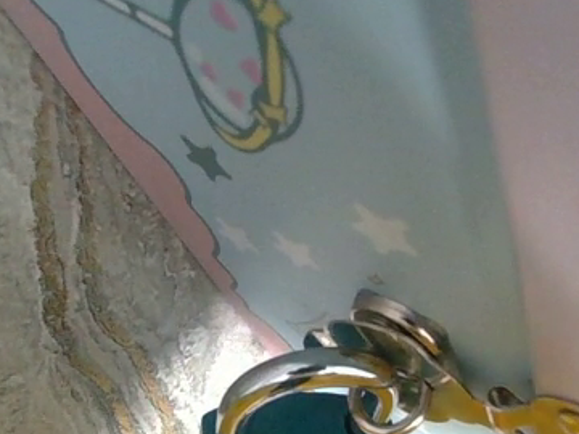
1. Camera-to-point column 87, row 158 range in cm? Digits only.
8.4
2. Camera-to-point column 36, row 257 range in cm? Digits only.
8.1
3. Camera-to-point column 100, row 34 range in cm? Digits only.
6.5
4. Camera-to-point column 362, row 423 range in cm? Digits only.
8.0
5. Camera-to-point column 57, row 34 range in cm? Digits only.
6.9
6. Camera-to-point column 349, row 425 range in cm? Digits only.
8.4
7. Quick one: depth of point column 92, row 184 in cm? Digits only.
8.5
